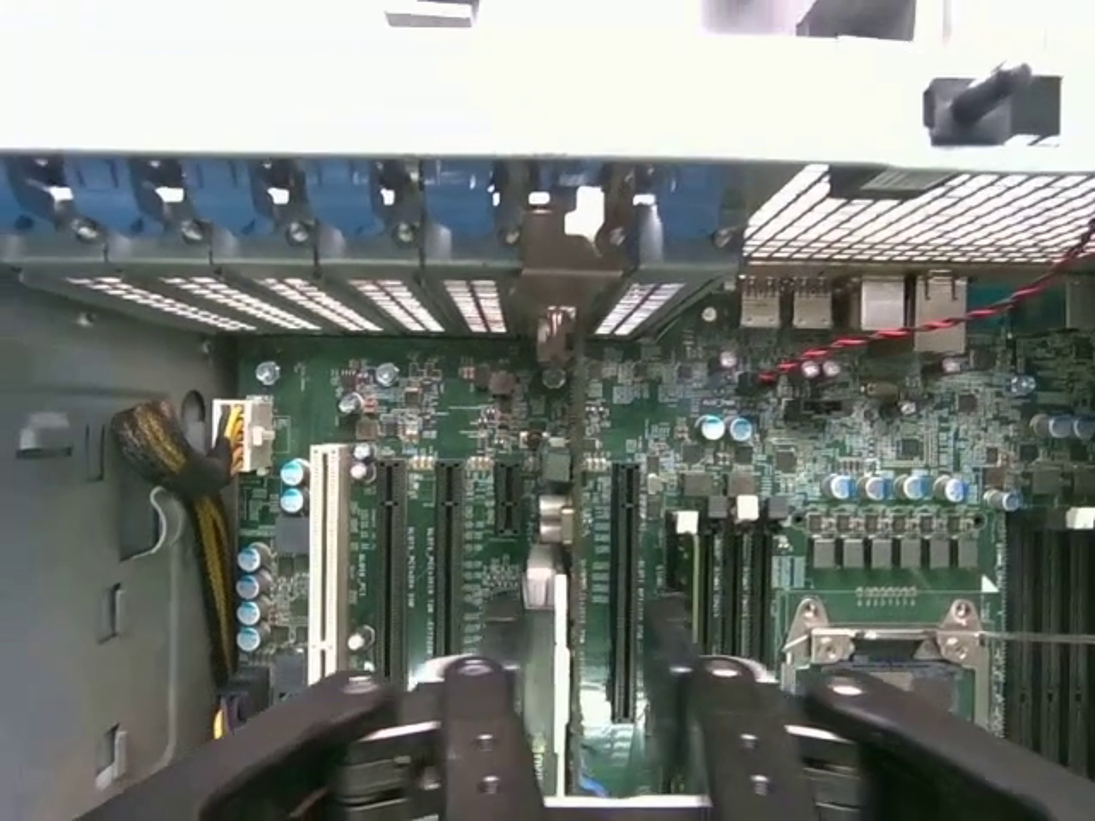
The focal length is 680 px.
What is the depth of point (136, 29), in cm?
8.5
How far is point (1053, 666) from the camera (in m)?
0.241
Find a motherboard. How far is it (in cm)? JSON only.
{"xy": [827, 508], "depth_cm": 24.0}
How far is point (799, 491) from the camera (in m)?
0.240
